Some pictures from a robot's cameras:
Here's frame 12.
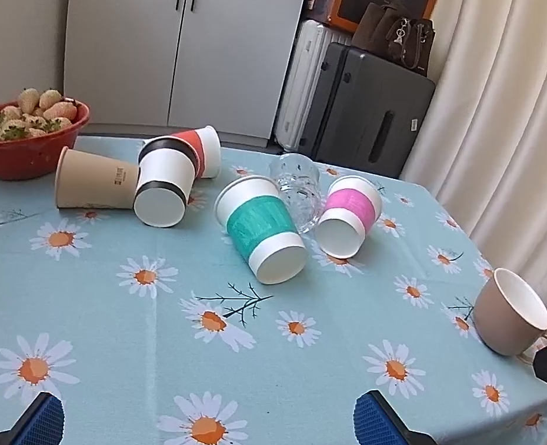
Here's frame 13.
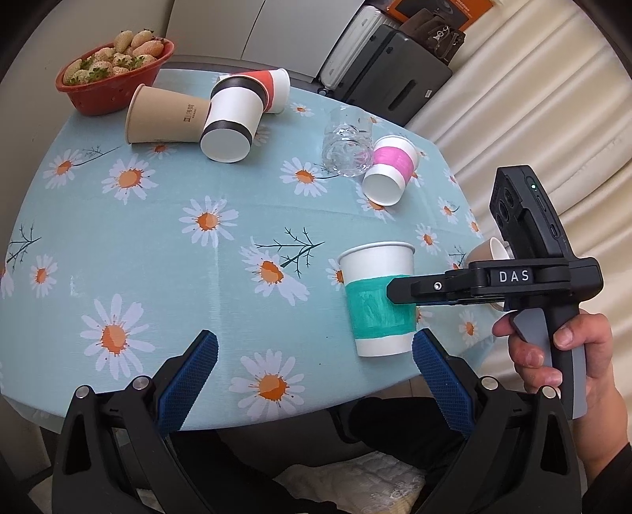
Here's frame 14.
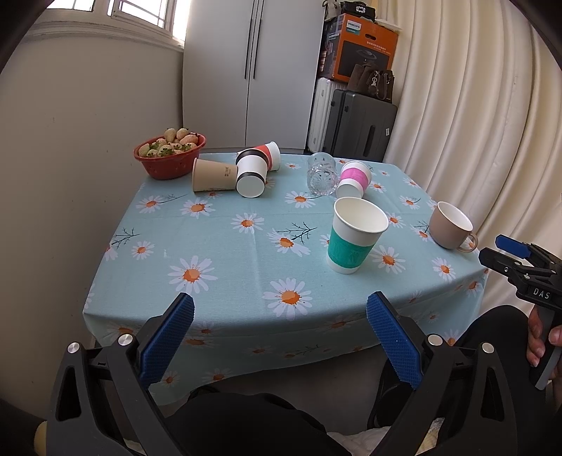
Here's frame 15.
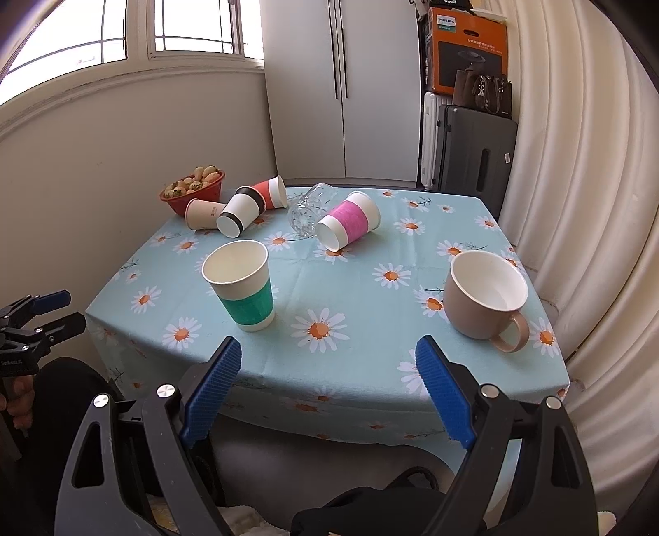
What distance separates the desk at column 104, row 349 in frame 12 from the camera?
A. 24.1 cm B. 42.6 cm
A.
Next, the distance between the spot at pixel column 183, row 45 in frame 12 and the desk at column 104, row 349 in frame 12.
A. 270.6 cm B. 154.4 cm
B.
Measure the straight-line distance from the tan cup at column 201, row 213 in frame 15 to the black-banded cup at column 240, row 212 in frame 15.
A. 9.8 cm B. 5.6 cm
A.
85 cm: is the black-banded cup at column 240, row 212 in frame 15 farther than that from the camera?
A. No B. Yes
A.
